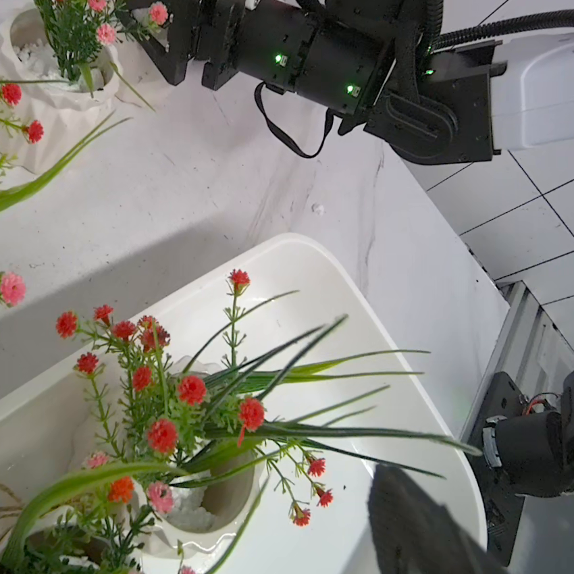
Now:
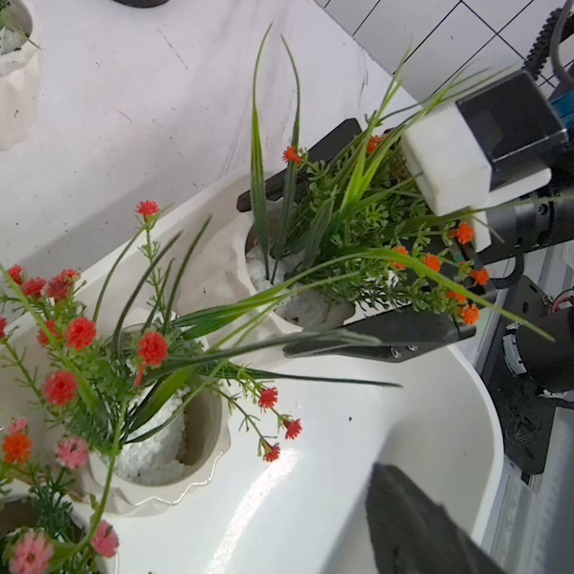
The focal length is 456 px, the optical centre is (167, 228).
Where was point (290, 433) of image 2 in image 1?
[322, 501]
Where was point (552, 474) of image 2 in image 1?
[516, 569]
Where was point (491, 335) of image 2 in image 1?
[471, 426]
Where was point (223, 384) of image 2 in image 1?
[261, 443]
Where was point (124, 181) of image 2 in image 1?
[163, 222]
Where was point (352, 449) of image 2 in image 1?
[343, 517]
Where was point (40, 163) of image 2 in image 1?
[91, 193]
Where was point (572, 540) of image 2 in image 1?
out of view
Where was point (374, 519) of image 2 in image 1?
on the gripper
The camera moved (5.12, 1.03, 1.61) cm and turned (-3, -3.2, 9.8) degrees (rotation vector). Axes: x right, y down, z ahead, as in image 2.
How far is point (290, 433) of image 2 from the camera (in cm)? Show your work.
Match in image 1: (322, 501)
Lens distortion: small, but non-square pixels can throw off triangulation
Depth by eye ≈ 20.6 cm
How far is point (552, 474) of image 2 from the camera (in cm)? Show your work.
Match in image 1: (516, 569)
Lens distortion: small, but non-square pixels can throw off triangulation
Depth by eye ≈ 39.3 cm
